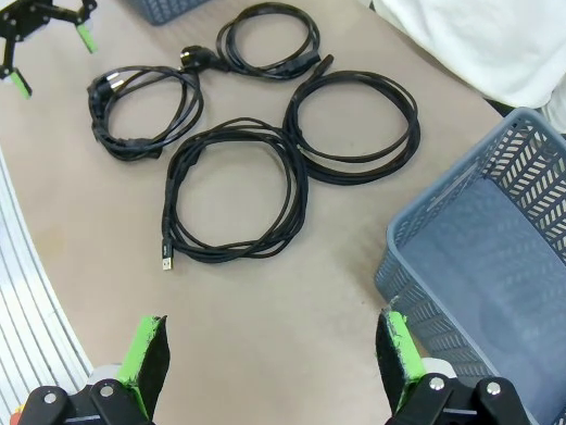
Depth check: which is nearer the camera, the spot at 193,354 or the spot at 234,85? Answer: spot at 193,354
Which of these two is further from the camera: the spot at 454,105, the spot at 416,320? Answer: spot at 454,105
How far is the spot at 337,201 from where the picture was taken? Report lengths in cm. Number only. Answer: 43.6
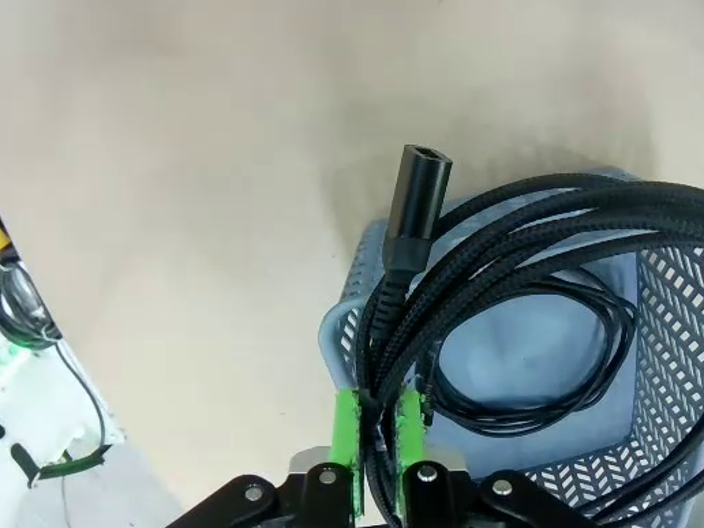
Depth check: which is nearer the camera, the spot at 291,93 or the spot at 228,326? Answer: spot at 291,93
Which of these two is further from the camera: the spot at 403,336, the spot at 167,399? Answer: spot at 167,399
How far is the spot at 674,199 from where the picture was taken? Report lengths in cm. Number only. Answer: 12.0
